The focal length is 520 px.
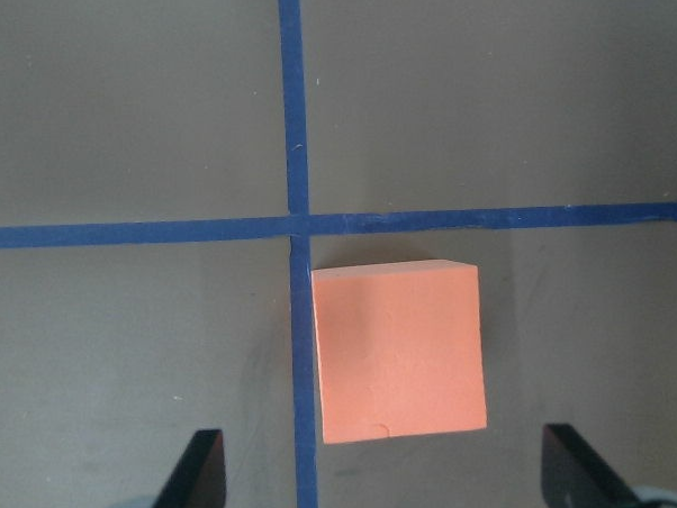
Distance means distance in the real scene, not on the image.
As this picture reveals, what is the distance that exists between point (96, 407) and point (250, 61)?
7.04 inches

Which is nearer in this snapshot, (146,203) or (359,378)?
(359,378)

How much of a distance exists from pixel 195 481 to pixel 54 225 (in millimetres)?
174

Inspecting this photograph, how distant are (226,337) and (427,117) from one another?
0.463ft

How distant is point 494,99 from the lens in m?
0.247

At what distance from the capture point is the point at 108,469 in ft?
0.816

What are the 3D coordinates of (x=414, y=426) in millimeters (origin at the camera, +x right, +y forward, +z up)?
(28, 191, -63)

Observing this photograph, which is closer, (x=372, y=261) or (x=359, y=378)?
(x=359, y=378)

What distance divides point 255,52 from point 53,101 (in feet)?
0.318

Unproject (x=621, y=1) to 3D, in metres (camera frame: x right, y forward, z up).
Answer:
(0.135, 0.246, 0.120)

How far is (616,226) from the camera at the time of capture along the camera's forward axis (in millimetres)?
250

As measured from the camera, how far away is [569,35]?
247mm

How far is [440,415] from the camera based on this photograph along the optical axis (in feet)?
0.628

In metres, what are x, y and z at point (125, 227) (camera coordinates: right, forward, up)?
(-0.100, 0.245, 0.012)

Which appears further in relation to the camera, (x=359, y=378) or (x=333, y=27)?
(x=333, y=27)

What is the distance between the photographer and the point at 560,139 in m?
0.248

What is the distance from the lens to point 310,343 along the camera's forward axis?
0.249 metres

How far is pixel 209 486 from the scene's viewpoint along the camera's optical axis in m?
0.131

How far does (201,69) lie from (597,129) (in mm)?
190

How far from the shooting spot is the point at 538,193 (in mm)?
249

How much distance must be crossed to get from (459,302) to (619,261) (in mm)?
109
